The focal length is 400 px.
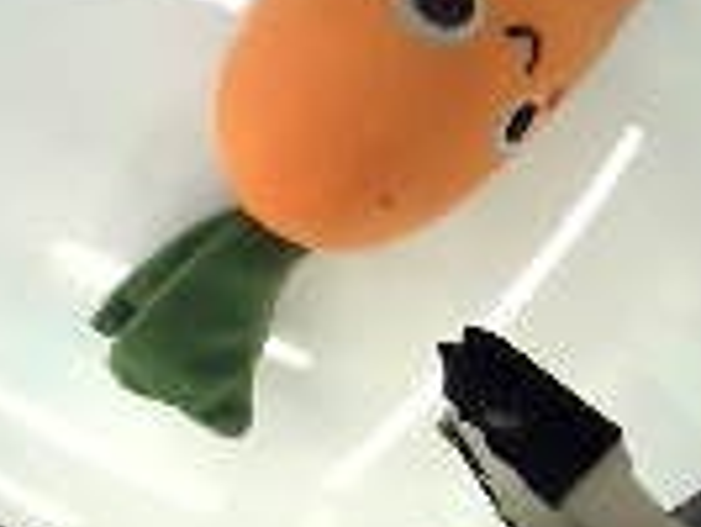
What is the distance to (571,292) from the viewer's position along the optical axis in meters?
0.140

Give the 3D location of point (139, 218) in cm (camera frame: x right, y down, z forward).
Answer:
(-6.6, -1.5, 11.3)

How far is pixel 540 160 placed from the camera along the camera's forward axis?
12.3 cm

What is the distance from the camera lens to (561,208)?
0.421ft

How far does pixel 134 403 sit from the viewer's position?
0.138 metres

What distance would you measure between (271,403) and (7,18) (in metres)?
0.165

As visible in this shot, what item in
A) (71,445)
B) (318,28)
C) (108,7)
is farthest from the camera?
(71,445)

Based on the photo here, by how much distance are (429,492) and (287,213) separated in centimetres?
16.1

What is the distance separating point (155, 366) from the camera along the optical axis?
86 millimetres

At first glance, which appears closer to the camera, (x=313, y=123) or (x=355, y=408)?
(x=313, y=123)

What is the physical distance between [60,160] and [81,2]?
5.0 centimetres

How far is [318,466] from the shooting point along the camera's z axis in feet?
0.519

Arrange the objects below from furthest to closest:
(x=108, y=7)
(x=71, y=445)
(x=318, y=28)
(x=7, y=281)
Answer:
(x=71, y=445), (x=7, y=281), (x=108, y=7), (x=318, y=28)

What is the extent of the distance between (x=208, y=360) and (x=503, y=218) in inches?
3.92

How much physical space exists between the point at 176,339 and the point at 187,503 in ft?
0.437

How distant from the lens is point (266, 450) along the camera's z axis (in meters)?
0.152

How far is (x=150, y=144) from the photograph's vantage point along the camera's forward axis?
0.106 m

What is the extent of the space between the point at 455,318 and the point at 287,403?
7.0cm

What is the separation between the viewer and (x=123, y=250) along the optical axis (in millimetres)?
116

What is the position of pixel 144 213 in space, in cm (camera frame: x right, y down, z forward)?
(-6.3, -1.7, 11.3)

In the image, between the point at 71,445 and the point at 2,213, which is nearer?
the point at 2,213

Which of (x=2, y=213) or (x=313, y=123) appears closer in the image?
(x=313, y=123)

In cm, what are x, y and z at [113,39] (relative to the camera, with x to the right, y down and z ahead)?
(-6.5, -6.7, 9.3)
